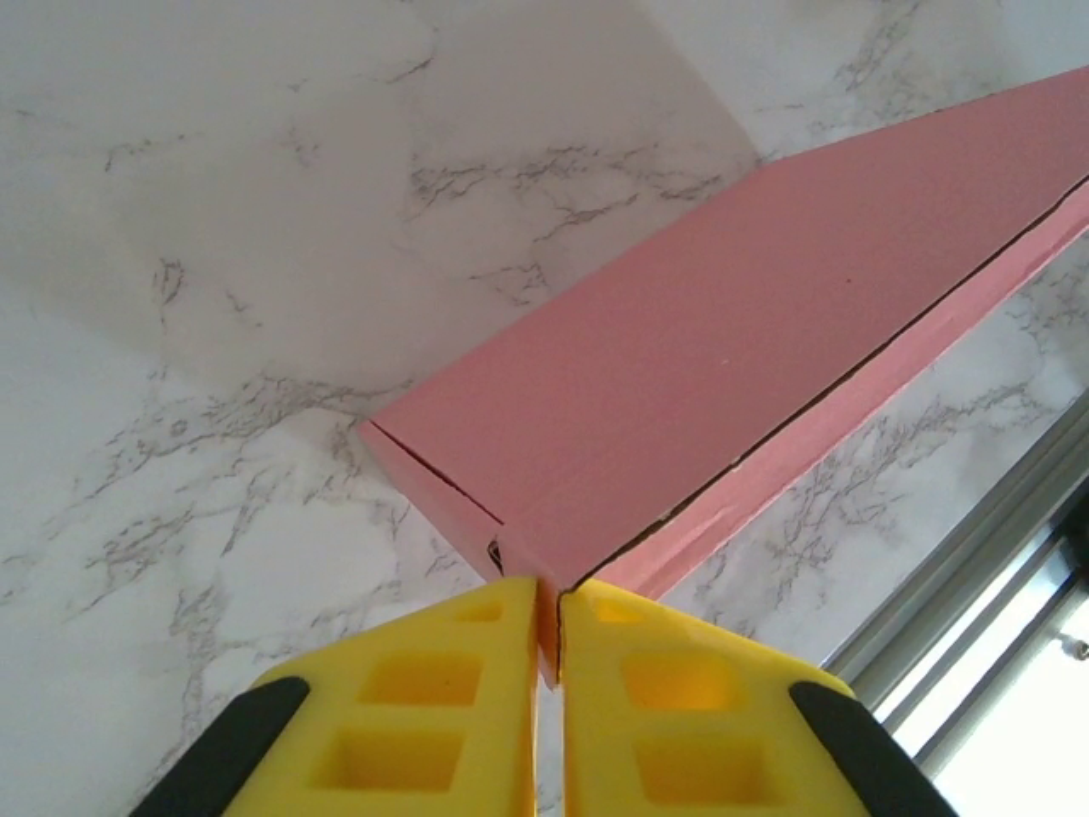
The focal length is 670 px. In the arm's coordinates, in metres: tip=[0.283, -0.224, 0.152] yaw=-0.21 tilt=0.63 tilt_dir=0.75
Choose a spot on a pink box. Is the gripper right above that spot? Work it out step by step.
Pink box: at (606, 441)
Going straight down, the gripper lands at: (391, 488)
Error right in the image ~ 0.018 m
Error up in the image ~ 0.023 m
Image right, in the arm's axes = (cos(yaw), sin(yaw)) = (cos(-0.21), sin(-0.21)) = (0.978, -0.208)
Image up, in the arm's axes = (-sin(yaw), cos(yaw)) = (0.208, 0.978)
Move = error right * image right + error up * image up = 0.018 * (0.978, -0.208) + 0.023 * (0.208, 0.978) = (0.022, 0.019) m
Target = tip + move = (0.283, -0.224) + (0.022, 0.019) = (0.305, -0.205) m
Length of the move = sqrt(0.022**2 + 0.019**2) = 0.029 m
Lined up (within 0.02 m)? 0.029 >= 0.02, so no
